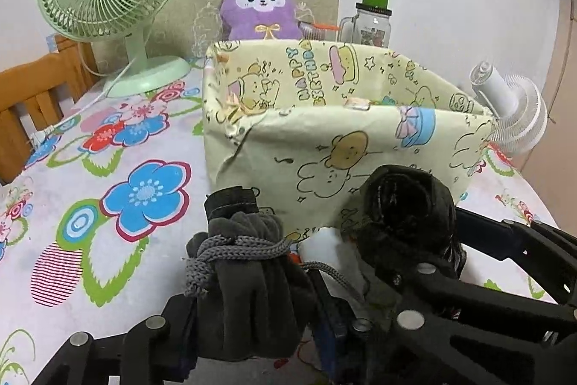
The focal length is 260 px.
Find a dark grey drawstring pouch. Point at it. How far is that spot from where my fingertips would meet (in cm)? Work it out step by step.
Where the fingertips would meet: at (255, 274), depth ≈ 13.1 cm
Dark grey drawstring pouch: at (249, 292), depth ≈ 7.5 cm
Forward = object depth - fingertip depth = 7.5 - 13.1 = -5.6 cm
Right of the fingertips ≈ -0.2 cm
Down from the fingertips ≈ -0.9 cm
Total distance = √(forward² + right² + down²) = √((-5.6)² + (-0.2)² + (-0.9)²) = 5.7 cm
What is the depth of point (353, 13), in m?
0.45
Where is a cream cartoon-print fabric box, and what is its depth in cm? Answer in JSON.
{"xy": [339, 146], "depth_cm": 11.0}
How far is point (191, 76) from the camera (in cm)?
41.1
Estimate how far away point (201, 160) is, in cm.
24.0
